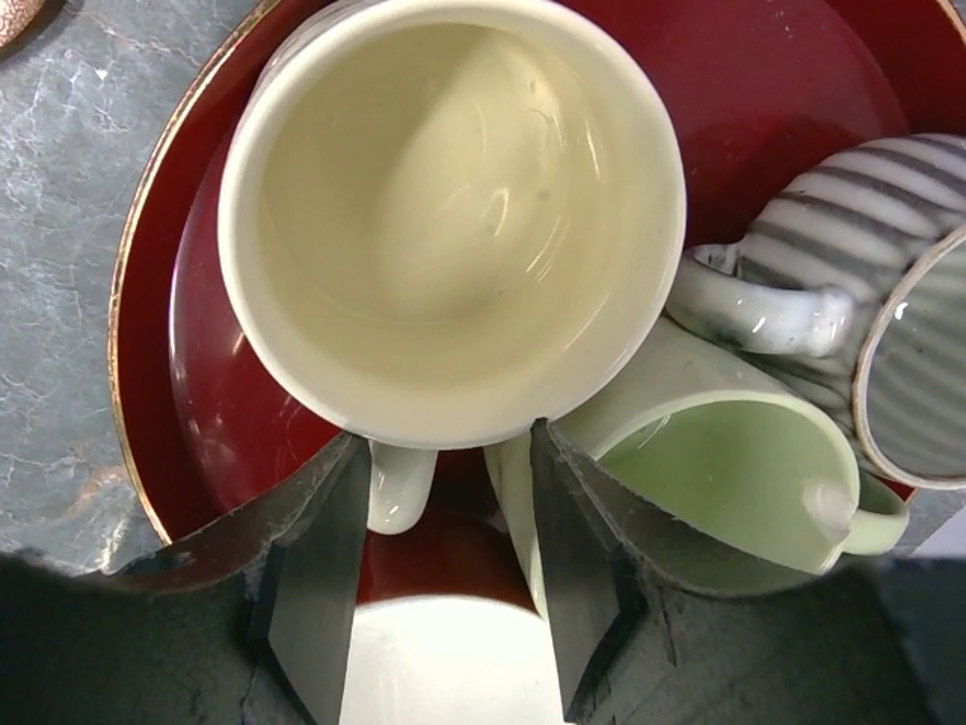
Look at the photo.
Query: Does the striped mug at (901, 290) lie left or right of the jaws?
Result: right
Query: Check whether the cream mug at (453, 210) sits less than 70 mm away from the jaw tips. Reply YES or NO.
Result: YES
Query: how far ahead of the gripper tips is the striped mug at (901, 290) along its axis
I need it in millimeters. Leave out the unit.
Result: 32
